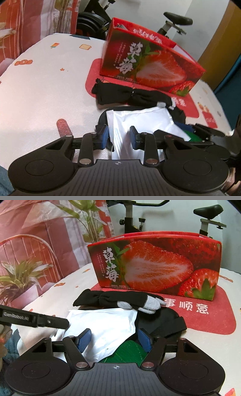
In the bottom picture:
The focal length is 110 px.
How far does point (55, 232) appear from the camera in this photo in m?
0.405

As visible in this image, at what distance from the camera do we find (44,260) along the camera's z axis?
1.350 feet

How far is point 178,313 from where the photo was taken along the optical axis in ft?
0.613

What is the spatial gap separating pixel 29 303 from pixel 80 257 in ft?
1.209

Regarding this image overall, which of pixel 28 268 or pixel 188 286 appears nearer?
pixel 188 286

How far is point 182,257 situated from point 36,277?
20.57 inches

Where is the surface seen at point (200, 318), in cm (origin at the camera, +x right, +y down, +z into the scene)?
(15.6, 2.4, 16.0)

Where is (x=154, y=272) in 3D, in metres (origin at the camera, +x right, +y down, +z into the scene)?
(0.084, -0.069, 0.218)

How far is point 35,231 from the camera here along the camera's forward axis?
0.323 metres

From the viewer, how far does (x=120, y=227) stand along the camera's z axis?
1.027 metres

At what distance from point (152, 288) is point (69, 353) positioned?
0.739 feet

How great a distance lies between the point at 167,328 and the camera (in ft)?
0.490

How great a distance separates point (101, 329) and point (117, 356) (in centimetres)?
4.3

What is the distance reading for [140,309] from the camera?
0.176m

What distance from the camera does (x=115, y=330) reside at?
0.144 m

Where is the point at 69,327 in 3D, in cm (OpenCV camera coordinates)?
(-7.1, 3.5, 16.7)

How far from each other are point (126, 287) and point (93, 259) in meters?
0.116

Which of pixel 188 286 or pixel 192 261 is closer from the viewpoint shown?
pixel 192 261

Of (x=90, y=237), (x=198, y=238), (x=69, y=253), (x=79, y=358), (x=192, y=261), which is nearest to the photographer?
(x=79, y=358)

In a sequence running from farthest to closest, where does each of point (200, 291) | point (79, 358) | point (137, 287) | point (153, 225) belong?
point (153, 225) → point (137, 287) → point (200, 291) → point (79, 358)

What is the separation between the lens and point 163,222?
2.556ft

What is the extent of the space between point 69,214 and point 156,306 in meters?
0.633

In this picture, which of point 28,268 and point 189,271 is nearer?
point 189,271
